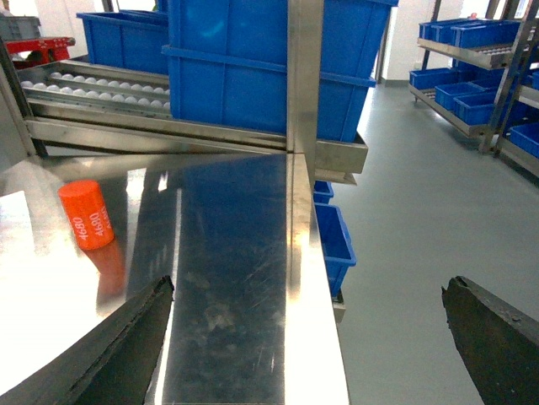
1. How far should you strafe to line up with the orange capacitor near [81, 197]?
Estimate: 25.2 centimeters left.
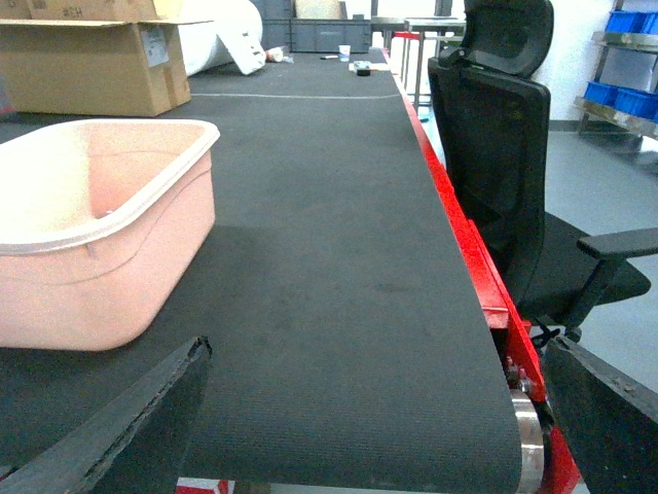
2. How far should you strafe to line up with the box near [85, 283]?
Estimate: 21.0 centimeters left.
